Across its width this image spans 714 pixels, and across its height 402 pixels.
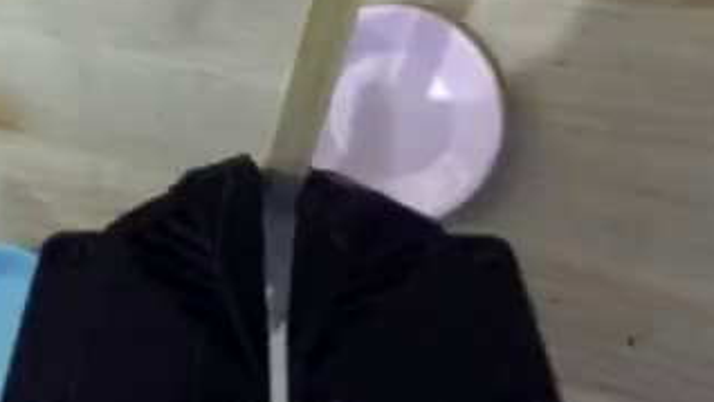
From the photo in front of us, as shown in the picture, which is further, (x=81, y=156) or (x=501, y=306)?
(x=81, y=156)

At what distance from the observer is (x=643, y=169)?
28.7 cm

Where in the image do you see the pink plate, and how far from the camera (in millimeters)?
[405,111], 296 millimeters

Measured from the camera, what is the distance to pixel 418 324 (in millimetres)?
144

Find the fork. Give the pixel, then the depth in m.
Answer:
(313,50), 0.182 m

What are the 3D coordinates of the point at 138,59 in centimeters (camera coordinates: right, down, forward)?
(-8.8, -5.7, 32.2)

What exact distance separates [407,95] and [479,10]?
3.8 centimetres

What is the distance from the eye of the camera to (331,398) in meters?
0.129

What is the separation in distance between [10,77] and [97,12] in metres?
0.053

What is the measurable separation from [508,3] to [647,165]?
71 millimetres

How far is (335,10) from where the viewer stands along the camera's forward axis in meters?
0.181

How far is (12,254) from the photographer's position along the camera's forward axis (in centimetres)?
34.7

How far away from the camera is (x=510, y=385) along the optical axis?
0.132 metres

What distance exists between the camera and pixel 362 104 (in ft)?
0.983

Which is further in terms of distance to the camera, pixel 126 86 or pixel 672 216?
pixel 126 86

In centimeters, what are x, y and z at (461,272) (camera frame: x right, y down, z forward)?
(1.9, 1.3, 15.6)

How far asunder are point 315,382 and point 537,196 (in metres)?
0.181

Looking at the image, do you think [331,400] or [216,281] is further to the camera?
[216,281]

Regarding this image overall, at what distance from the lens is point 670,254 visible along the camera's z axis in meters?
0.292
